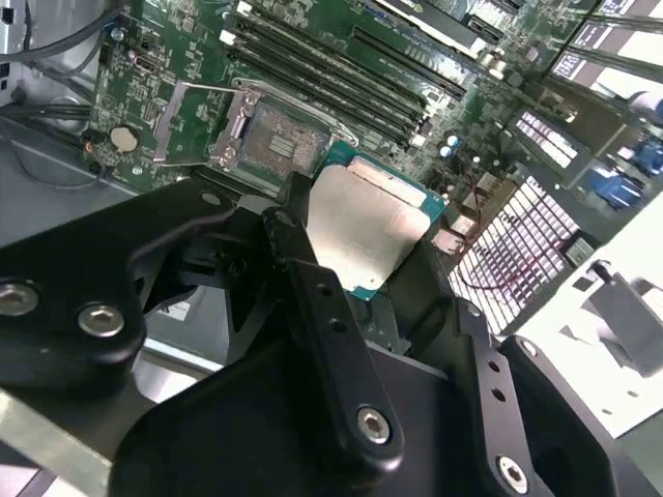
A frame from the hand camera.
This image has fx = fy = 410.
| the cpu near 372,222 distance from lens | 14.4 centimetres. |
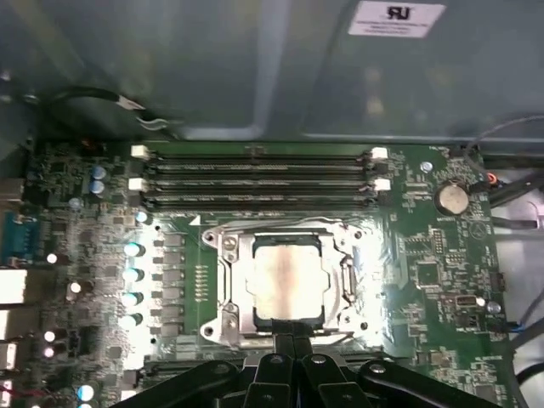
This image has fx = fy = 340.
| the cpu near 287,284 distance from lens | 20.2 centimetres. |
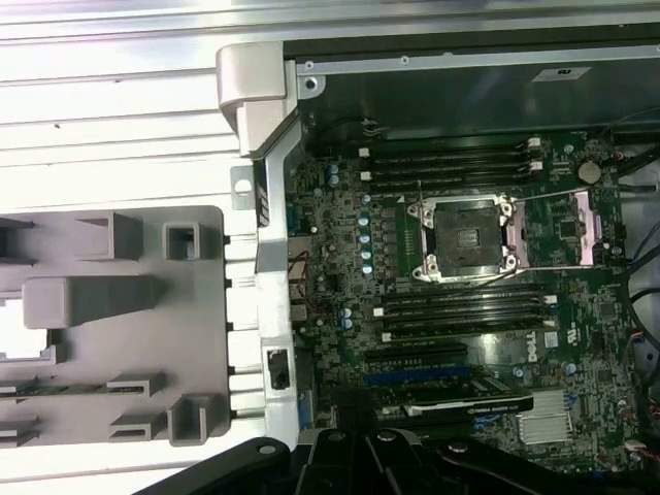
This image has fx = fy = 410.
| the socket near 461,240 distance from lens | 35.7 centimetres. |
